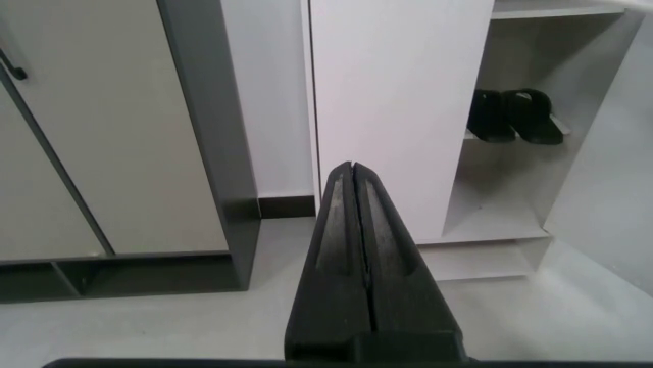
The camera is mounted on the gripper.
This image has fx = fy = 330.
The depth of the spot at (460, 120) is 49.0 cm.
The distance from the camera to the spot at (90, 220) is 59.1 cm.
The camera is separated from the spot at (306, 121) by 75.5 cm.
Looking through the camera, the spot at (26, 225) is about 60.1 cm away.
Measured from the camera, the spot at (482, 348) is 60.9 cm away.
